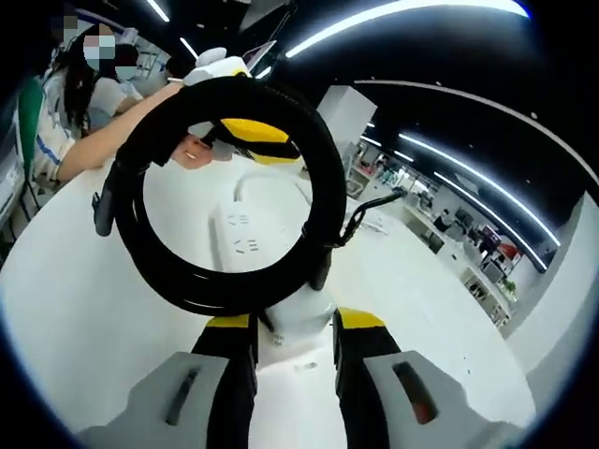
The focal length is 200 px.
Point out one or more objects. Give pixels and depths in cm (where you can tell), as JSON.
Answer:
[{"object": "white desk", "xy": [84, 309]}, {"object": "white charger", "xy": [299, 311], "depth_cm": 9.5}, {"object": "white power strip", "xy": [245, 234], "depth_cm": 20.3}, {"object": "person", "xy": [70, 112]}]

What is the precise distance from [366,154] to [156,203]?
5.196m

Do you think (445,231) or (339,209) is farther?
(445,231)

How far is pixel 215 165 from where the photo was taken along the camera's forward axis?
426 mm

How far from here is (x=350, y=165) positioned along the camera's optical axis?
3.191 m

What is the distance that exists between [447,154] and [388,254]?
4.741 meters

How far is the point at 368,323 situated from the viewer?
8.6 centimetres

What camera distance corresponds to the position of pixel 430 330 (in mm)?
251

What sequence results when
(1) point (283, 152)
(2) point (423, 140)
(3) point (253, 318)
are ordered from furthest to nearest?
(2) point (423, 140) > (1) point (283, 152) > (3) point (253, 318)

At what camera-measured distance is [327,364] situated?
14.4 centimetres

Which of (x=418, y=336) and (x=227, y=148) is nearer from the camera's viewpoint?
(x=227, y=148)

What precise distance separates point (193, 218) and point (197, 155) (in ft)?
0.285

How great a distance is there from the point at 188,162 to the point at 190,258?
0.106 meters

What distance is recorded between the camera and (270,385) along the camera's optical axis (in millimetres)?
109

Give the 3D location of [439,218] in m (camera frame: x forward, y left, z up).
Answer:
(2.458, -2.168, 0.090)

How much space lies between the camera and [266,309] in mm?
93

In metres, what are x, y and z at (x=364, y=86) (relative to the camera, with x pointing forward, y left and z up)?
(3.525, -1.534, 3.141)

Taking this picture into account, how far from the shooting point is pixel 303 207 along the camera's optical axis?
457 mm
